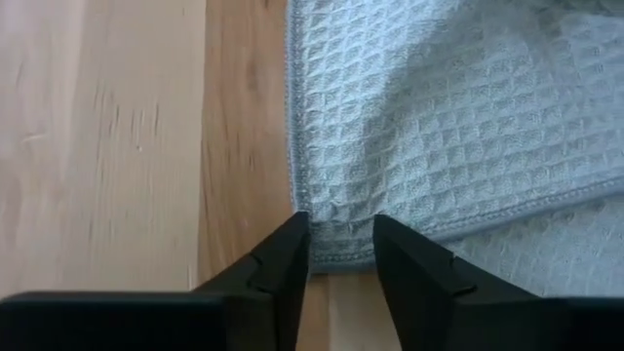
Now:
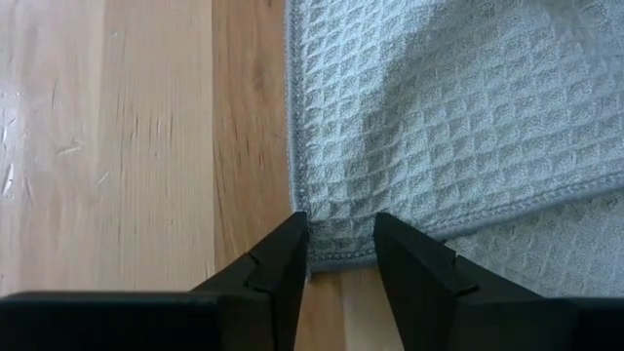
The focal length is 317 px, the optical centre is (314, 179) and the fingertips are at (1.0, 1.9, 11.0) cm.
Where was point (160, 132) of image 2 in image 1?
[144, 124]
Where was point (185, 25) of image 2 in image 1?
[177, 19]
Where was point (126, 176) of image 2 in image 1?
[102, 169]
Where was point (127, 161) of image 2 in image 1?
[104, 152]
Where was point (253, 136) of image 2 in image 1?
[245, 136]
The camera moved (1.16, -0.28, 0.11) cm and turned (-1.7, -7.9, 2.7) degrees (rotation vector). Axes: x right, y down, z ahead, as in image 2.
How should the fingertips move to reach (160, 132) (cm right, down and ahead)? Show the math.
Match in image 1: (144, 124)
Lens distortion: small
With the camera's turn undone = (144, 124) rotated by (1.7, 7.9, -2.7) degrees = (194, 125)
Disparity in x = 194 - 160 = 34 px
Pixels from centre = 194 - 314 = -120 px
Depth = (focal length * move right - pixels from centre * move ahead) / disparity = (317 * 1.16 - (-120) * 0.11) / 34 = (367.72 - (-13.2)) / 34 = 380.92 / 34 = 11.2 cm
Right of the camera = (x - centre x) * depth / focal length = (160 - 314) * 11.2 / 317 = -5.4 cm
Down from the camera = (y - centre y) * depth / focal length = (132 - 179) * 11.2 / 317 = -1.7 cm
From the fingertips = (right, down, depth) - fingertips = (-5.4, -1.7, 11.2) - (1.0, 1.9, 11.0) = (-6.4, -3.6, 0.2) cm
Would closing now pinch that exact spot? no
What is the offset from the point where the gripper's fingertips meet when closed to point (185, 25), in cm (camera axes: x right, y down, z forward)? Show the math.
Match in image 1: (177, 19)
Lens distortion: small
With the camera's turn undone = (177, 19) rotated by (1.7, 7.9, -2.7) degrees = (217, 21)
Disparity in x = 217 - 185 = 32 px
Pixels from centre = 217 - 314 = -97 px
Depth = (focal length * move right - pixels from centre * move ahead) / disparity = (317 * 1.16 - (-97) * 0.11) / 32 = (367.72 - (-10.67)) / 32 = 378.39 / 32 = 11.8 cm
Right of the camera = (x - centre x) * depth / focal length = (185 - 314) * 11.8 / 317 = -4.8 cm
Down from the camera = (y - centre y) * depth / focal length = (25 - 179) * 11.8 / 317 = -5.7 cm
From the fingertips = (right, down, depth) - fingertips = (-4.8, -5.7, 11.8) - (1.0, 1.9, 11.0) = (-5.8, -7.6, 0.8) cm
Would closing now pinch that exact spot? no
